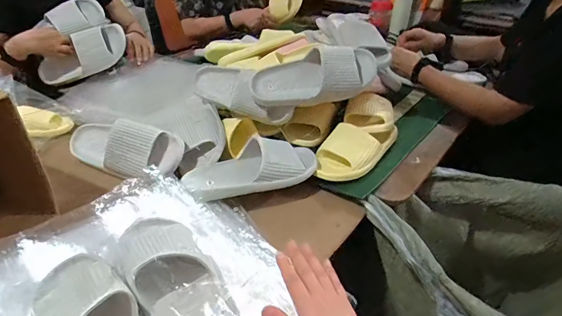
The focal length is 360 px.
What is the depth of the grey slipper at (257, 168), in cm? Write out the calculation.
Edges: (181, 179), (315, 155)
True span across the view ≈ 26.0 cm
Apparent span = √((315 - 181)² + (179 - 155)²) = 136 px
Depth = focal length × true span / apparent span = 360 × 26.0 / 136 = 68.8 cm
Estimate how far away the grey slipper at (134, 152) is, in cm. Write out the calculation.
Edges: (71, 134), (179, 163)
True span across the view ≈ 23.9 cm
Apparent span = √((179 - 71)² + (163 - 134)²) = 112 px
Depth = focal length × true span / apparent span = 360 × 23.9 / 112 = 76.8 cm
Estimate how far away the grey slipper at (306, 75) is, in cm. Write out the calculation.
Edges: (250, 86), (377, 65)
True span across the view ≈ 27.0 cm
Apparent span = √((377 - 250)² + (86 - 65)²) = 129 px
Depth = focal length × true span / apparent span = 360 × 27.0 / 129 = 75.3 cm
